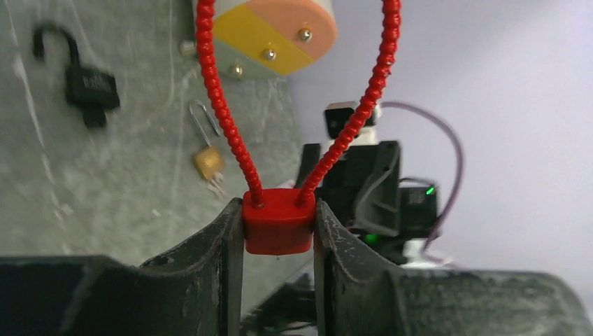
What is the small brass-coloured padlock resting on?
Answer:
It is resting on the grey surface.
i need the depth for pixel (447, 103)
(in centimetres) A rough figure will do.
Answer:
~71cm
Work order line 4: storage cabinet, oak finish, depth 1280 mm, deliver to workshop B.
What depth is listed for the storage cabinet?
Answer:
1280 mm
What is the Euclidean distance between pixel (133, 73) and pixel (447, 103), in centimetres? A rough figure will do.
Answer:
~66cm
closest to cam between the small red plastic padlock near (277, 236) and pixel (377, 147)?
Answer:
The small red plastic padlock near (277, 236)
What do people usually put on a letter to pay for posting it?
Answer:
A postage stamp
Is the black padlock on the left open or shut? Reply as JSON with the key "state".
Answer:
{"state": "open"}
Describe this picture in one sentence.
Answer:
A dark gripper holds a red block with a beaded red loop above a grey surface where padlocks and other objects lie out of focus.
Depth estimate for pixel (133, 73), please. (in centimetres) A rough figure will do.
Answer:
~45cm
